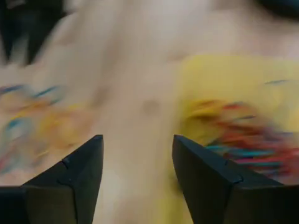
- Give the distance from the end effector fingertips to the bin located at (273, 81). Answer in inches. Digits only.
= 8.8
